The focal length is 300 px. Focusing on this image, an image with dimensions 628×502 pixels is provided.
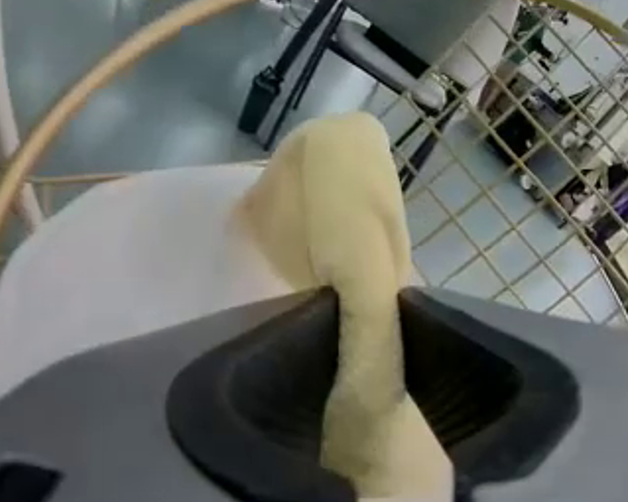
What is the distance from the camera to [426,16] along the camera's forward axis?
1.461 feet

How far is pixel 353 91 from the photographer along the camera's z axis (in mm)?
1538

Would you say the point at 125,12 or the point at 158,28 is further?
the point at 125,12

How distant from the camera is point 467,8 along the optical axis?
1.289 feet

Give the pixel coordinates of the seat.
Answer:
(117,260)

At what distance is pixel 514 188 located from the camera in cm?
204.6

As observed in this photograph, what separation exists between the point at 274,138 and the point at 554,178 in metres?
2.18

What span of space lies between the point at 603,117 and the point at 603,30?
3256mm

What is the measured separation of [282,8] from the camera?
178.9 cm

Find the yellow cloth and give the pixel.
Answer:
(333, 221)

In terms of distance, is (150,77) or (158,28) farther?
(150,77)

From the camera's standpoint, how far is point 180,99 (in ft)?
2.78

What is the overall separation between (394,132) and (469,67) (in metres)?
0.92

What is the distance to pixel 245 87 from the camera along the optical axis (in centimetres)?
105.0

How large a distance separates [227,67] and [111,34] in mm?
479

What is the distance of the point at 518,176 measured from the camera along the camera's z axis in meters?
2.19

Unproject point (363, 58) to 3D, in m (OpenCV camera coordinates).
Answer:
(0.124, -0.521, 0.680)

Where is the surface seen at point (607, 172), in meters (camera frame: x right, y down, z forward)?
(2.272, -0.422, 1.596)
